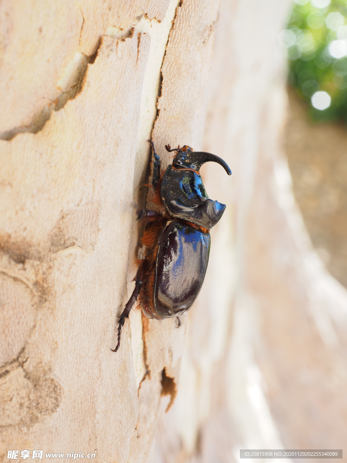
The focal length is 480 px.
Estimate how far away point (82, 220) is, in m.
0.081
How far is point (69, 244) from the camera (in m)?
0.080
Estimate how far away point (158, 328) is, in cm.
10.6
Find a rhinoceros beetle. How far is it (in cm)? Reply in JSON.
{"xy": [174, 236], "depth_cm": 10.1}
